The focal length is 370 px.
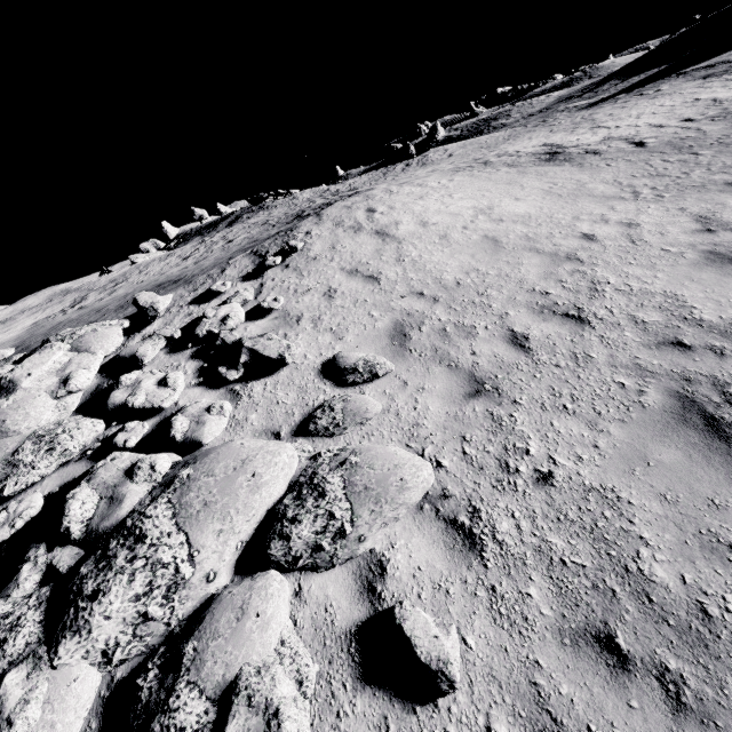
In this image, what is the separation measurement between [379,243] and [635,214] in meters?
6.16

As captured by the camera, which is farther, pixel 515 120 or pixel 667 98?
pixel 515 120

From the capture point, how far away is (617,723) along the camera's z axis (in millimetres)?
2650

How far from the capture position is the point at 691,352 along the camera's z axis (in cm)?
496

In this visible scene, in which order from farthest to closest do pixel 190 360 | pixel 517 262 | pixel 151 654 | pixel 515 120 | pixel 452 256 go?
pixel 515 120 → pixel 452 256 → pixel 517 262 → pixel 190 360 → pixel 151 654

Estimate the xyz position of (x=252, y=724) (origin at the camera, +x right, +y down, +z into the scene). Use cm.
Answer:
(-89, 280, 286)

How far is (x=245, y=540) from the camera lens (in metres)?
4.16

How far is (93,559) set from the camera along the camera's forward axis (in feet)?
13.6

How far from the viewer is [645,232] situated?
7.82 meters

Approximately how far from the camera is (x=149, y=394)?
6242 millimetres

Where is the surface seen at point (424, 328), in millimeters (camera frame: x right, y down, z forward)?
(1073, -677, 6668)

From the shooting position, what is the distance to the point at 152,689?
129 inches

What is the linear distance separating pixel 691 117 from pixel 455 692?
885 inches

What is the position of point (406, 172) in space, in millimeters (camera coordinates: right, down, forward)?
(3678, -17562, 33156)

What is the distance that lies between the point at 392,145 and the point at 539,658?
85.0 meters

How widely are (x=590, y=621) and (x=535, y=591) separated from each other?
44 cm

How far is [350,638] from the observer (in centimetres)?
338

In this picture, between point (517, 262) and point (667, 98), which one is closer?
point (517, 262)

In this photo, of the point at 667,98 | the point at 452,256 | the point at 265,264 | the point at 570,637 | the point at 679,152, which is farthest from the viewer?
the point at 667,98

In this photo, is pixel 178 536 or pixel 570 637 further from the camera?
pixel 178 536

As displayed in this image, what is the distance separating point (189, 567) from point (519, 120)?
6011 centimetres

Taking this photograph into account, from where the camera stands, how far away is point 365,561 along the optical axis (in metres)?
3.87

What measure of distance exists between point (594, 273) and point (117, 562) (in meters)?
8.56
